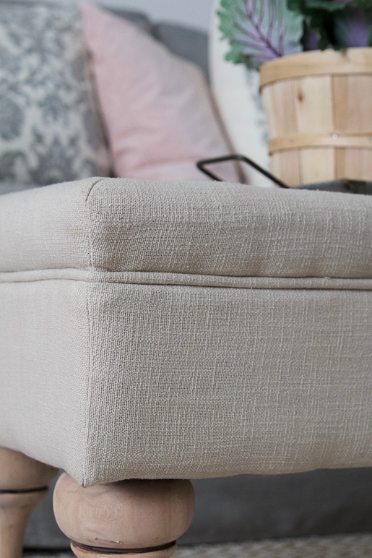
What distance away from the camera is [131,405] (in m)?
0.58

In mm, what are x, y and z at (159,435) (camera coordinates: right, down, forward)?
(-17, 102, 591)

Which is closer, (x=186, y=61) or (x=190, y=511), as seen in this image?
(x=190, y=511)

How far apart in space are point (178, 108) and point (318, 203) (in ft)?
3.50

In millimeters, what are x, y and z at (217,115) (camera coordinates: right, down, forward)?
(60, -312, 1782)

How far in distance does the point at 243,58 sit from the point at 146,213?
46cm

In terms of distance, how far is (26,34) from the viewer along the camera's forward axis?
1655 mm

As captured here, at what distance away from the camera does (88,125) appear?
5.39ft

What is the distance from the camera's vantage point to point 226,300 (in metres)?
0.61

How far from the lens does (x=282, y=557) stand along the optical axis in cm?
135

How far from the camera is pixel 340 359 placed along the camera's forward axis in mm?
657

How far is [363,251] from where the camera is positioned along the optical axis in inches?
25.8

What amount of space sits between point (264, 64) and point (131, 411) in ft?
1.56

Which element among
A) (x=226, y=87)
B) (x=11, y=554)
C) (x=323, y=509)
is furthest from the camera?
(x=226, y=87)

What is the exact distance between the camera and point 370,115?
859 millimetres

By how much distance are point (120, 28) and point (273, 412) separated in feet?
4.21

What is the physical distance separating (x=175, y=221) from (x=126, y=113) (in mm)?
1116

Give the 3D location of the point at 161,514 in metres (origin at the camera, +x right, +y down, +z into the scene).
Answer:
(-0.02, 0.17, 0.64)

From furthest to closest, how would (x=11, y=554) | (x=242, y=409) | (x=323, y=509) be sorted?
(x=323, y=509) > (x=11, y=554) > (x=242, y=409)

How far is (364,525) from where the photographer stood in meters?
1.51

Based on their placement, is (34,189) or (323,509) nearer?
(34,189)

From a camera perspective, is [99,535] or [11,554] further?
[11,554]

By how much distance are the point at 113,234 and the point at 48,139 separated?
1038 mm
